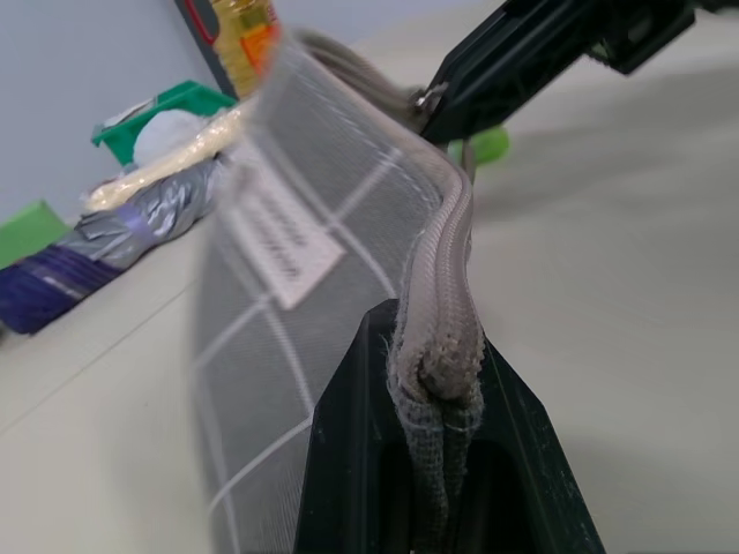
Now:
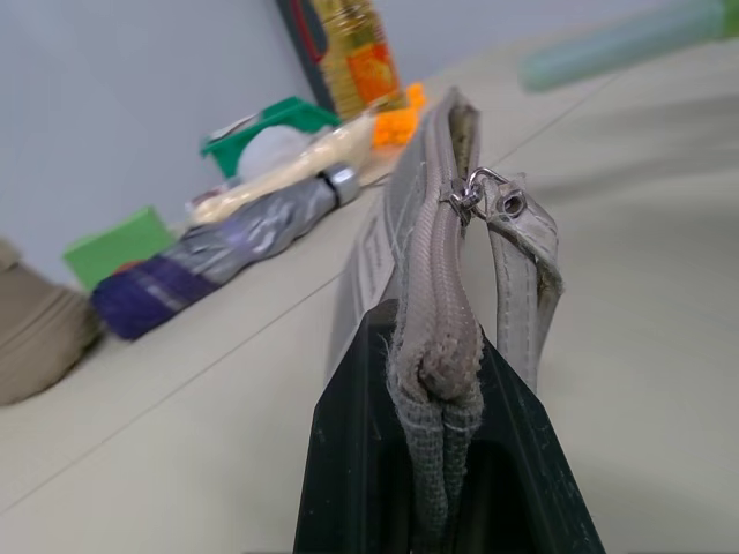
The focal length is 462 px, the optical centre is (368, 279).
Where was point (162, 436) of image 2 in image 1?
[68, 415]
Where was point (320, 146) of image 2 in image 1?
[216, 127]
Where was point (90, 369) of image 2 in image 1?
out of view
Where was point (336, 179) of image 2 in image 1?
[233, 159]
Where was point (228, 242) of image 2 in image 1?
[126, 227]
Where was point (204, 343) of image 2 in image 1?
[108, 326]
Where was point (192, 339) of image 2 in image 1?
[95, 324]
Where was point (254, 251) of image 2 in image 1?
[155, 234]
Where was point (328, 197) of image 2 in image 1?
[226, 177]
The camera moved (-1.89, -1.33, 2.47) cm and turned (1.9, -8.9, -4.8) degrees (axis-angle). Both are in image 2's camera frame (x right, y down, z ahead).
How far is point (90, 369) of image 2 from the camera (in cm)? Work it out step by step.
Same point in image 1: out of view, so can't triangulate
Depth: about 33.6 cm
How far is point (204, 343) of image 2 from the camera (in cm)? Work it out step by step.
Same point in image 1: (108, 326)
Lens distortion: small
Without the rotation = (108, 326) rotated by (-1.9, 8.9, 4.8) degrees = (192, 320)
Parallax in y = 320 - 343 = -23 px
Pixels from centre = 320 - 279 = 41 px
Depth = (focal length * move down - pixels from centre * move ahead) / parallax = (462 * (-1.33) - 41 * 2.47) / (-23) = (-614.46 - 101.27) / (-23) = -715.73 / (-23) = 31.1 cm
